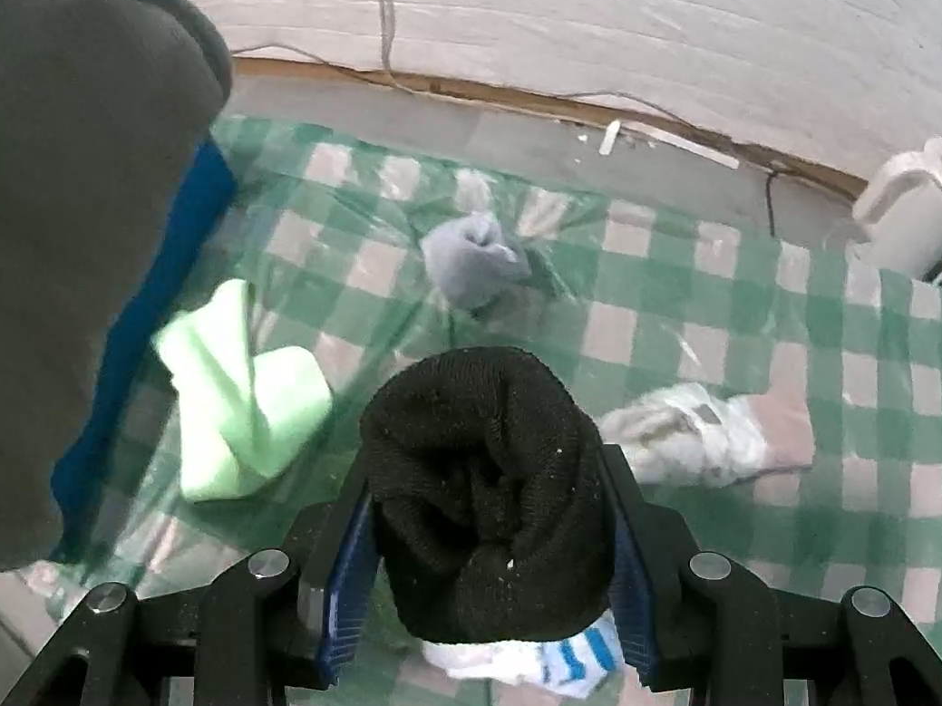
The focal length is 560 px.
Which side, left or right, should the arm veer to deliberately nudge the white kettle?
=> right
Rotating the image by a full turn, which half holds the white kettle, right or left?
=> right
